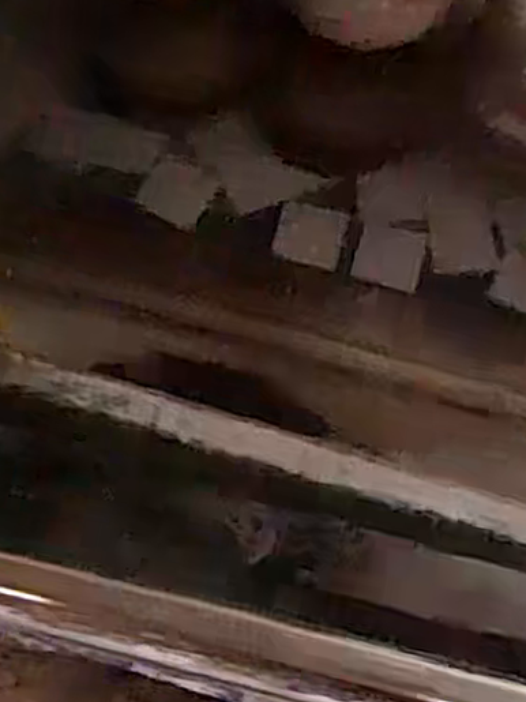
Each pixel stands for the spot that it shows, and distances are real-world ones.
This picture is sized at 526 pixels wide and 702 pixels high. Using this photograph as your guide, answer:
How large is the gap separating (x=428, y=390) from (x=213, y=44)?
27.7 cm

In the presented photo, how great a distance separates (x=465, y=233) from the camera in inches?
26.58

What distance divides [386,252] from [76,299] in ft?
0.71

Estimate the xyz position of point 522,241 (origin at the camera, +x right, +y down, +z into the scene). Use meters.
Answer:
(0.180, -0.075, 0.678)

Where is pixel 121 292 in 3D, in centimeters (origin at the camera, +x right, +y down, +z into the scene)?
(-9.8, -4.0, 66.9)

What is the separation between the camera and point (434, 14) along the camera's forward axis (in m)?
0.57

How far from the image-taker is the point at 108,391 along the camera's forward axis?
0.52 m

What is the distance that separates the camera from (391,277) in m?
0.67

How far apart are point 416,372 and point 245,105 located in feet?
0.72

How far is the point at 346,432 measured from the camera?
0.67 meters

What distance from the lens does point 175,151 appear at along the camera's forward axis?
0.68 m

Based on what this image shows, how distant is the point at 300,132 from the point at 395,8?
149 millimetres

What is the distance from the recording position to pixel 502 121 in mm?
612

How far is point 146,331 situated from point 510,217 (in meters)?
0.27

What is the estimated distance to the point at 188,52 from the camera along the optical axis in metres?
0.67

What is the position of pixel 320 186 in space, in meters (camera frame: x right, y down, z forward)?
(0.041, -0.115, 0.689)

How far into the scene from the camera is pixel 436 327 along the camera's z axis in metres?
0.67
